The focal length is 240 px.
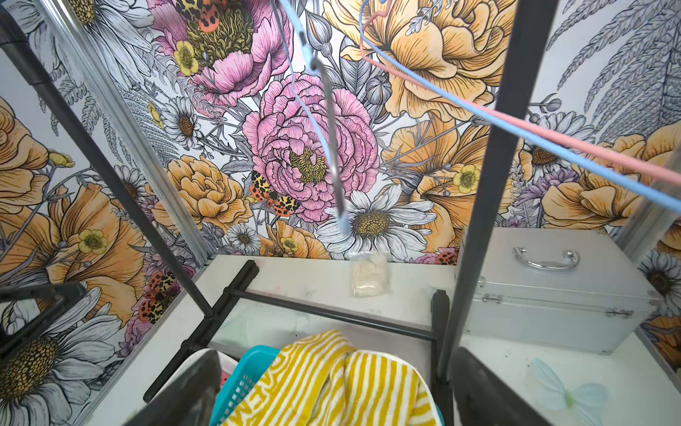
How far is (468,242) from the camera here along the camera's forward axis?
251 millimetres

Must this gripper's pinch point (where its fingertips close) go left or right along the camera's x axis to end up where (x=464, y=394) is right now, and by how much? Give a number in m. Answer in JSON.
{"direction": "right", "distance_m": 0.045}

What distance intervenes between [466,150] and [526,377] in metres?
0.43

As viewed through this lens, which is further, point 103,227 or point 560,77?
point 103,227

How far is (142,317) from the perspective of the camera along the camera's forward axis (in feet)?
2.28

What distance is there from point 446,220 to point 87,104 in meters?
0.92

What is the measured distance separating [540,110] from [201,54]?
69.1cm

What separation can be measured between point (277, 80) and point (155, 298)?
696 mm

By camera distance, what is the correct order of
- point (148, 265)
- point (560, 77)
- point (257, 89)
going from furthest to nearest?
point (148, 265) > point (257, 89) > point (560, 77)

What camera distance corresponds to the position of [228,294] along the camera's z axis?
67.0cm

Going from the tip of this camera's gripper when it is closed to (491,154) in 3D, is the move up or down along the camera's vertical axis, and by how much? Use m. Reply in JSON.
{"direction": "up", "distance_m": 0.103}

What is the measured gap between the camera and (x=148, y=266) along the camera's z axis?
0.71 meters

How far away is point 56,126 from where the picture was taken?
1.712 feet

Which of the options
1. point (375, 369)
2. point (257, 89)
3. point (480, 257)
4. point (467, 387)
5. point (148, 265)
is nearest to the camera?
point (467, 387)

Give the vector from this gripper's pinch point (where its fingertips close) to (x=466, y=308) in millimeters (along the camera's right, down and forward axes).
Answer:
(167, 50, 205)

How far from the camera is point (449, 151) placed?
1.697 ft

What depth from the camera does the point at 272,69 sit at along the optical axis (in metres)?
0.50

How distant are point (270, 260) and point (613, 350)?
2.708 ft

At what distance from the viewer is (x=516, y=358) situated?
473 millimetres

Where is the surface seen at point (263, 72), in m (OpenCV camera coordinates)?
(-0.153, -0.300, 0.512)

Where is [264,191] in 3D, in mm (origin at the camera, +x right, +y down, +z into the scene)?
(-202, -83, 690)

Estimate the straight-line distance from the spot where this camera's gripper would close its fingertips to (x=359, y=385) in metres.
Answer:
0.32

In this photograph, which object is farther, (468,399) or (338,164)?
(338,164)

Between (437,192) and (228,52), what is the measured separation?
549 mm

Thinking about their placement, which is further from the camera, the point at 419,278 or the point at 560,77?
the point at 419,278

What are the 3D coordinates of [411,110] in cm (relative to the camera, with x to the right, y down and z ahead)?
(15.8, -21.4, 48.9)

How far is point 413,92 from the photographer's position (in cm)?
46.9
